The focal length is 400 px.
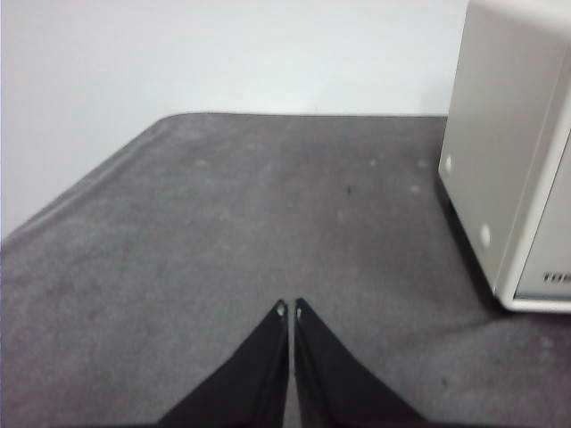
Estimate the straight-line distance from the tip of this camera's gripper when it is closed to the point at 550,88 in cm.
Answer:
17.9

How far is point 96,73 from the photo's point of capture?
2.306 ft

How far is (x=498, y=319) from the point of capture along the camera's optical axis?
0.301 m

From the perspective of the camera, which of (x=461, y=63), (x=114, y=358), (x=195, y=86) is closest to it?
(x=114, y=358)

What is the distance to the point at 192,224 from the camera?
426 mm

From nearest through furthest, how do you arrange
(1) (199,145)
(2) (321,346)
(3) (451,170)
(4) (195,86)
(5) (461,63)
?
(2) (321,346), (5) (461,63), (3) (451,170), (1) (199,145), (4) (195,86)

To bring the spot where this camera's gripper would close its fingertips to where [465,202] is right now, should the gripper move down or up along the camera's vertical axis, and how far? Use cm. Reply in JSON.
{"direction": "up", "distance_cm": 3.7}

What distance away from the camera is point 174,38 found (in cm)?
66.8

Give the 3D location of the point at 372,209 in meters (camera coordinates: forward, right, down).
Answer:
(0.441, 0.087, -0.006)

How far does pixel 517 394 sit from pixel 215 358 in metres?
0.193

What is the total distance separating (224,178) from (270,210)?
104mm

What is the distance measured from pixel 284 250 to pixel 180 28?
469 mm

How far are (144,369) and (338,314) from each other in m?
0.142

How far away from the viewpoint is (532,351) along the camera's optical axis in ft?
0.904

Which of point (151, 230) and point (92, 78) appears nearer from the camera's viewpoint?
point (151, 230)

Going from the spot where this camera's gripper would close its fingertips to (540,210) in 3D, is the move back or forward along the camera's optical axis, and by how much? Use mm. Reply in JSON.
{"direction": "forward", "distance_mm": 104}

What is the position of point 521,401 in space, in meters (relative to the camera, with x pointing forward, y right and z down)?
(0.245, 0.138, 0.113)

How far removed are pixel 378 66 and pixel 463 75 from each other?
320 mm

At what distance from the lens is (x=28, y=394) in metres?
0.261

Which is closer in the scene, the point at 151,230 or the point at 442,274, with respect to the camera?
the point at 442,274

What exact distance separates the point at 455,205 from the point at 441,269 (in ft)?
0.215

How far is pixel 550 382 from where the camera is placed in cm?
25.5

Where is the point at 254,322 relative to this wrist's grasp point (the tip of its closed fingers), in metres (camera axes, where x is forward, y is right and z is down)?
(0.173, -0.028, 0.055)

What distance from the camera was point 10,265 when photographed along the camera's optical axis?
14.86 inches

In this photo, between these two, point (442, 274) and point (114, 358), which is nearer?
point (114, 358)

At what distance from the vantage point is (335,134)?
637 mm

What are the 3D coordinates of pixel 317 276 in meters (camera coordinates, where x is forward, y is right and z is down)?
(0.348, 0.021, 0.054)
